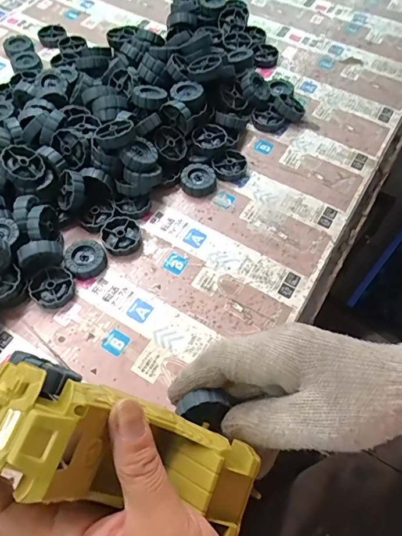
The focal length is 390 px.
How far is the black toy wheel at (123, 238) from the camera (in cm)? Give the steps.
Edge pixels: (100, 235), (141, 235)
Real size ≈ 4.1 cm
Apparent size = 141 − 100 = 41 px
Distance from the camera = focal length × real size ÷ apparent size = 390 × 4.1 ÷ 41 = 39.0 cm
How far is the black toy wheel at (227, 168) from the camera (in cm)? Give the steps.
Edge pixels: (211, 166), (247, 166)
Real size ≈ 4.0 cm
Apparent size = 247 − 211 = 36 px
Distance from the camera = focal length × real size ÷ apparent size = 390 × 4.0 ÷ 36 = 43.3 cm
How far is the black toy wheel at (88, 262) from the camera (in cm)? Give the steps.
Edge pixels: (63, 259), (107, 259)
Real size ≈ 4.3 cm
Apparent size = 107 − 63 = 44 px
Distance from the camera = focal length × real size ÷ apparent size = 390 × 4.3 ÷ 44 = 38.1 cm
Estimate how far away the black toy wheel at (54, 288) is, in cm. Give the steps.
Edge pixels: (27, 288), (75, 288)
Real size ≈ 4.5 cm
Apparent size = 75 − 27 = 48 px
Distance from the camera = focal length × real size ÷ apparent size = 390 × 4.5 ÷ 48 = 36.6 cm
